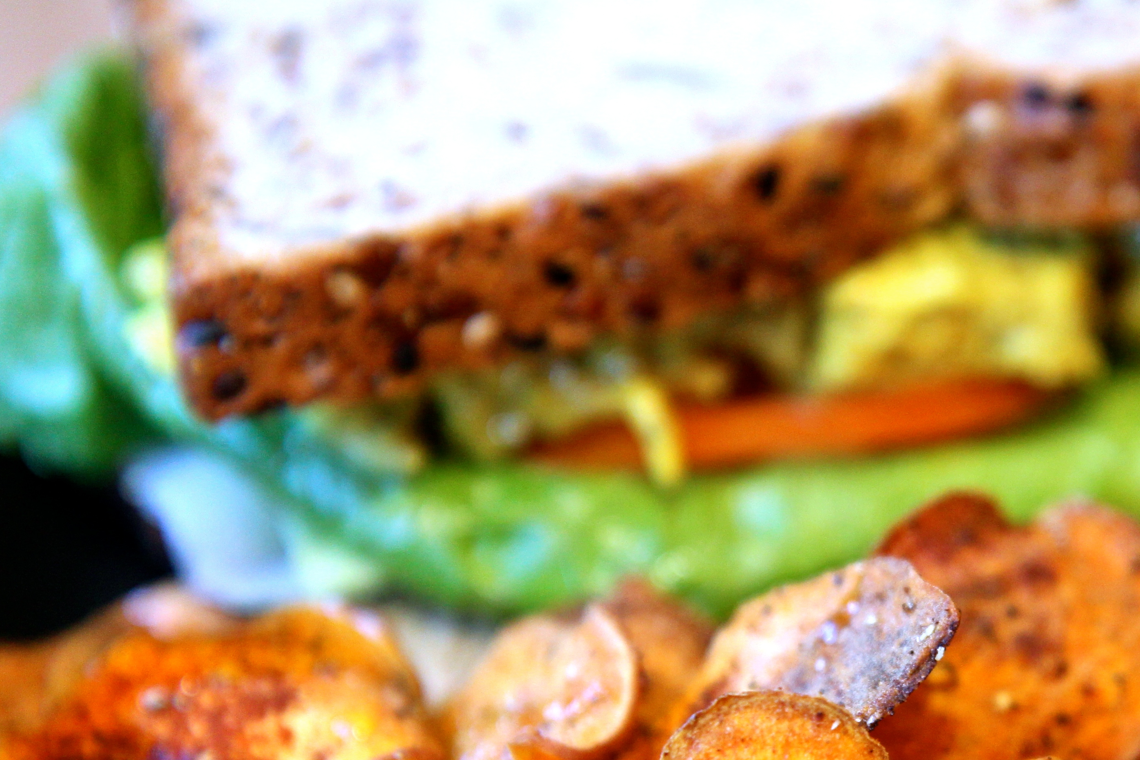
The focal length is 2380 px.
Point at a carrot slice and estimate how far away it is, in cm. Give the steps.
Location: (811, 426)
Opposite edges: (532, 456), (1044, 400)
Apparent size = sqrt((1044 - 532)^2 + (456 - 400)^2) = 515 px
Actual size: about 6.2 cm
Depth = focal length * actual size / apparent size = 2380 * 6.2 / 515 = 28.7 cm
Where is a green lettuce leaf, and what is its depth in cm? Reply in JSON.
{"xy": [437, 517], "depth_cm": 27.4}
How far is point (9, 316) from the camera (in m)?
0.276
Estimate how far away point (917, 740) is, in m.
0.214
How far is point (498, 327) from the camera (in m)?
0.261
